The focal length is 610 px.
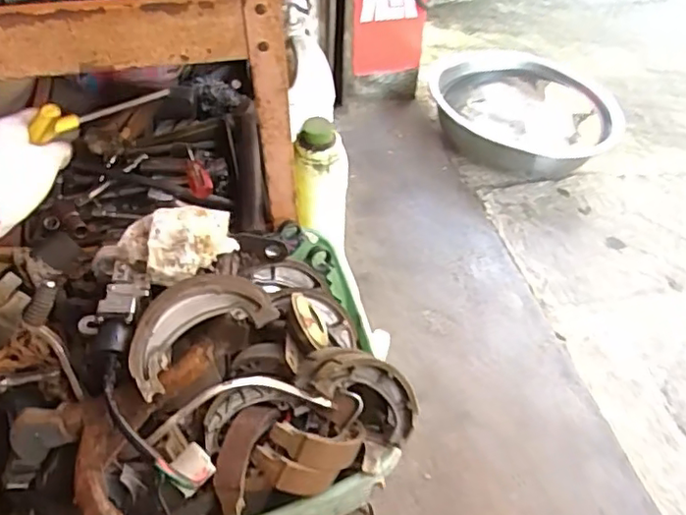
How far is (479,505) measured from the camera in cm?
70.6

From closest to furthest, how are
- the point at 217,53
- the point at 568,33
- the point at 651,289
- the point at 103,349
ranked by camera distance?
the point at 103,349 → the point at 217,53 → the point at 651,289 → the point at 568,33

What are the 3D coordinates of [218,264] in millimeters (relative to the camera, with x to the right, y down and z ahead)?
(-118, 7, 582)

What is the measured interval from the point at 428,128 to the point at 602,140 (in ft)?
1.065

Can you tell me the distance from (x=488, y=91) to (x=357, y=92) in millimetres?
260

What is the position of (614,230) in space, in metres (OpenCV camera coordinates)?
(0.466, -0.046, 1.033)

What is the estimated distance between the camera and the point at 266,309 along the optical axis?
516mm

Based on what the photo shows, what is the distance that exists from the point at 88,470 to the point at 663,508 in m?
0.635

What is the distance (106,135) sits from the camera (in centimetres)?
73.9

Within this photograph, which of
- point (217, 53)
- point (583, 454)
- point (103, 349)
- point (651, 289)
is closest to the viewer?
point (103, 349)

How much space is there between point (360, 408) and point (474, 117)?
2.551 ft

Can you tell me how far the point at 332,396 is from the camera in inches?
21.78

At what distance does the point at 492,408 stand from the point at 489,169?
18.93 inches

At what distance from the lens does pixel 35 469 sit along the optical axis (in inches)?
20.87

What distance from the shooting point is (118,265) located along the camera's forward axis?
0.539m

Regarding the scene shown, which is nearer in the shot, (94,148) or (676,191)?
(94,148)

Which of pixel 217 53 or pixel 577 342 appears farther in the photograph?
pixel 577 342

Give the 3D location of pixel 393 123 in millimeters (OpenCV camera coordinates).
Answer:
(98, -262, 1189)

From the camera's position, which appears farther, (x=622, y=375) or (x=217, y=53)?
(x=622, y=375)

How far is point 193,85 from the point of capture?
953 mm

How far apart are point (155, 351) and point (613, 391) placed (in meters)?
0.618

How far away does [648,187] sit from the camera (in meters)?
1.150

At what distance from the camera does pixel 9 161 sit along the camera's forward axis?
54.5 cm
